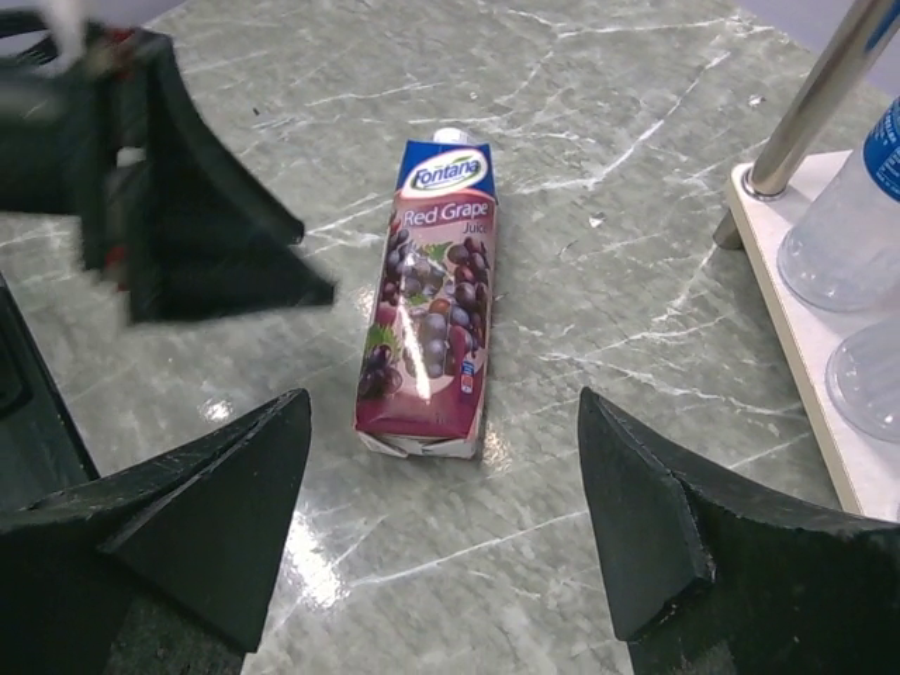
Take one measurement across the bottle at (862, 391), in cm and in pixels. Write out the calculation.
Actual span ≈ 5.7 cm
Endpoints: (862, 331), (862, 431)
Span in the image = 431 - 331 = 100 px
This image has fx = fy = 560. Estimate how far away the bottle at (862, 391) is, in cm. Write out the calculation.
Distance from the camera = focal length · actual span / span in the image = 560 · 5.7 / 100 = 31.9 cm
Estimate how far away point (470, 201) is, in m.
0.384
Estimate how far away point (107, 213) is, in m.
0.193
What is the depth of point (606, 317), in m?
0.416
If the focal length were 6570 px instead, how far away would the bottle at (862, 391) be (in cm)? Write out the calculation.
Distance from the camera = focal length · actual span / span in the image = 6570 · 5.7 / 100 = 374.5 cm
